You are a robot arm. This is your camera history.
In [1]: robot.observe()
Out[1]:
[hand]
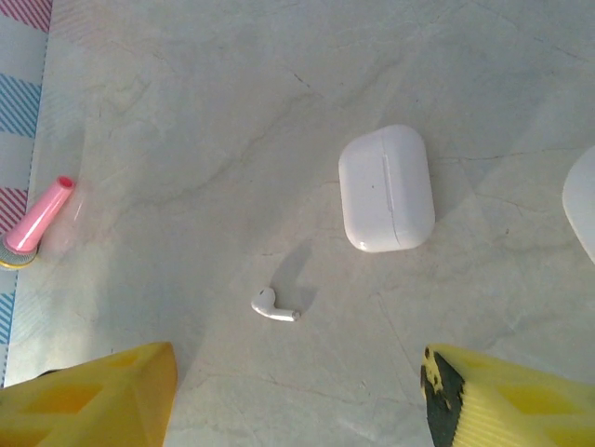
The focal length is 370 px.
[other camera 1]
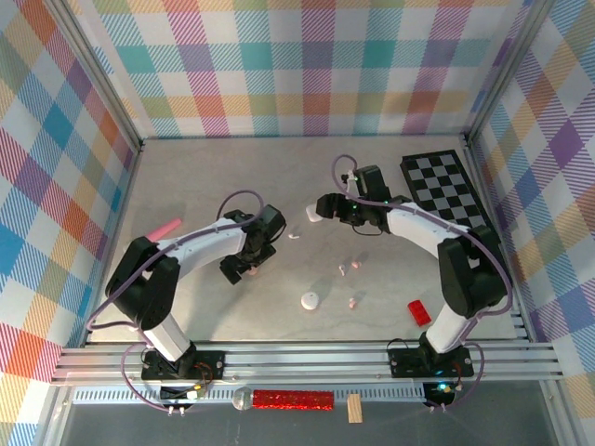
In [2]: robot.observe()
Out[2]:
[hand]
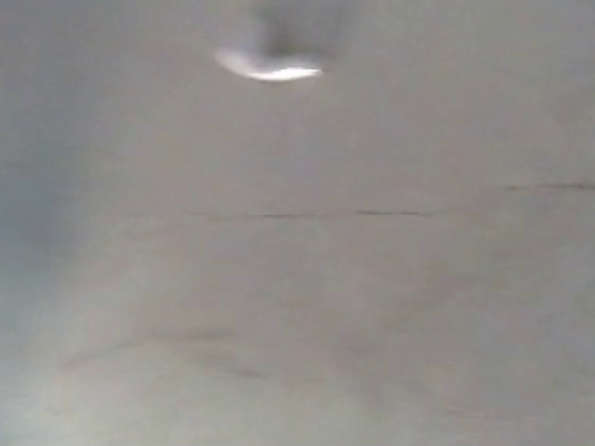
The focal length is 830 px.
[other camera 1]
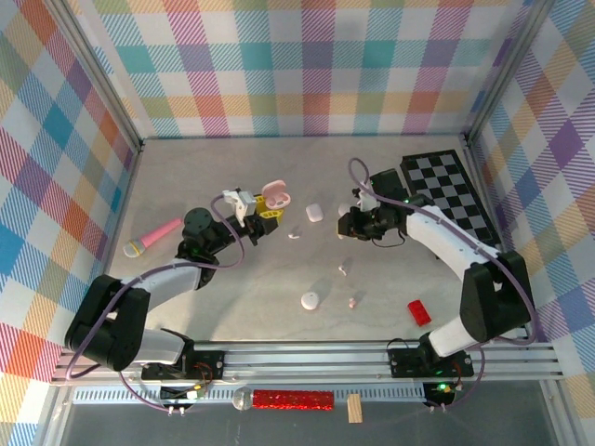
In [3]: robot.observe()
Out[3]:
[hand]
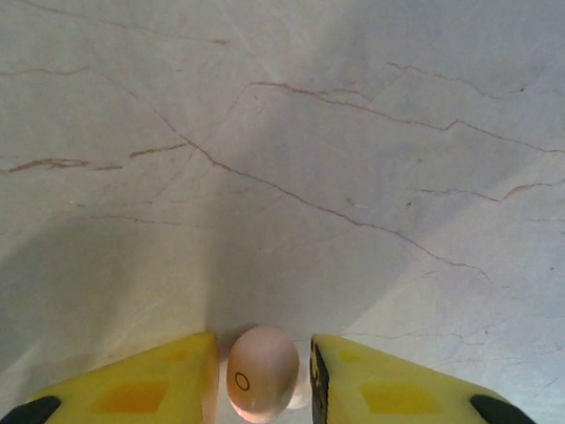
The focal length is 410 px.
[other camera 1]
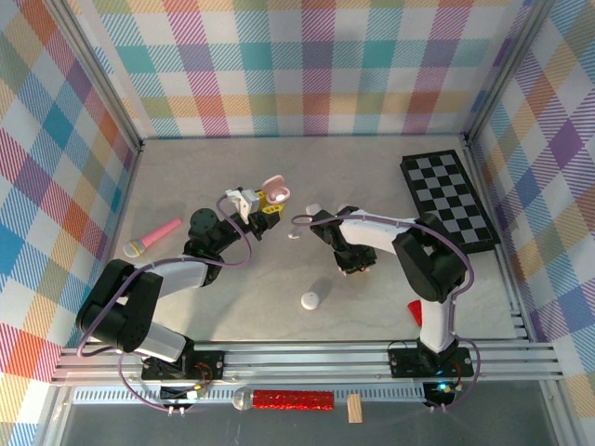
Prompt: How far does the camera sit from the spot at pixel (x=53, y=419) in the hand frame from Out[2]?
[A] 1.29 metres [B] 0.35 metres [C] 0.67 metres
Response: [B]

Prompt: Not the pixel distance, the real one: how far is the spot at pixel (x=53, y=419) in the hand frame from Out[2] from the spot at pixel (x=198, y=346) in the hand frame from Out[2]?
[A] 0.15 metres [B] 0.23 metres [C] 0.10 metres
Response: [C]

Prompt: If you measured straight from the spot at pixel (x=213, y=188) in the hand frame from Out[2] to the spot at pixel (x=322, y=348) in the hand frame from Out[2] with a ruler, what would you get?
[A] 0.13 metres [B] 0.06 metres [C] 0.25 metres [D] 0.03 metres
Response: [B]

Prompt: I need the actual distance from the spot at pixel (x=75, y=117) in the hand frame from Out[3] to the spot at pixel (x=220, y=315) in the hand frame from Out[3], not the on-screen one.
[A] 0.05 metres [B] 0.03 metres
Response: [A]

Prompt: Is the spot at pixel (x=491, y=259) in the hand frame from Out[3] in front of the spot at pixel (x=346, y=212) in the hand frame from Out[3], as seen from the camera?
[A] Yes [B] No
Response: [B]

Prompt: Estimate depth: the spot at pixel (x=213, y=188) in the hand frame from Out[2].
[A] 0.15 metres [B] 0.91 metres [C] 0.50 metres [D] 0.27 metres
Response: [D]

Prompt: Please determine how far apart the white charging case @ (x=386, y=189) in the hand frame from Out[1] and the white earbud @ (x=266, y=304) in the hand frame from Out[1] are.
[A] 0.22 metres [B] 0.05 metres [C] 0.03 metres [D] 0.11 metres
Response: [D]

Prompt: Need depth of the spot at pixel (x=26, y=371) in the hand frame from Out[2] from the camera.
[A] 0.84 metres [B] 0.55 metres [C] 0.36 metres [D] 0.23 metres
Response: [C]

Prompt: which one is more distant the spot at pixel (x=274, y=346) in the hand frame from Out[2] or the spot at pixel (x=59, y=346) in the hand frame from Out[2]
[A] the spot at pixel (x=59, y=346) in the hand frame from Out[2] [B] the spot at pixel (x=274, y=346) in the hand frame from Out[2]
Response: [A]

